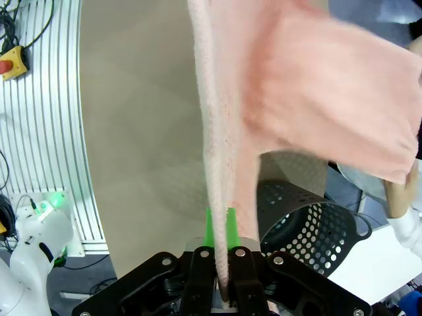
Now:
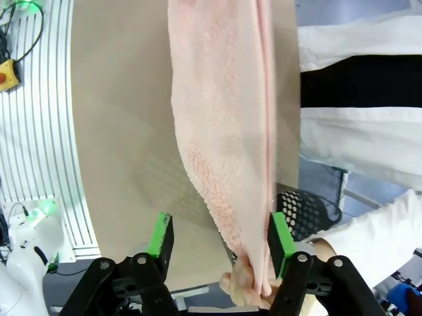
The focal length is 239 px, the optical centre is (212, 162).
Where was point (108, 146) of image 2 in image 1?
[119, 141]
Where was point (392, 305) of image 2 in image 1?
[402, 311]
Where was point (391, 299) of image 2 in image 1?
[402, 305]
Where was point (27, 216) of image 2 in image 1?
[34, 209]
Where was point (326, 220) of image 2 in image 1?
[353, 234]
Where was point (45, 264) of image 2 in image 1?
[50, 261]
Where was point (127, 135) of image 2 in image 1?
[140, 129]
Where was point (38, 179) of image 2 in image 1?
[47, 171]
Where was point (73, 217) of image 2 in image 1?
[83, 211]
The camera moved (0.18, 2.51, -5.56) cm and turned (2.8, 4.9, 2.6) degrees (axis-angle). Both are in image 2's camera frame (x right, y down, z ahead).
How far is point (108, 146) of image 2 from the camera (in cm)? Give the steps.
In image 1: (119, 141)
Lens distortion: too large to triangulate
Estimated depth ≈ 52.0 cm
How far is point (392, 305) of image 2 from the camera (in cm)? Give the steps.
In image 1: (402, 311)
Lens distortion: too large to triangulate
Estimated depth ≈ 175.6 cm
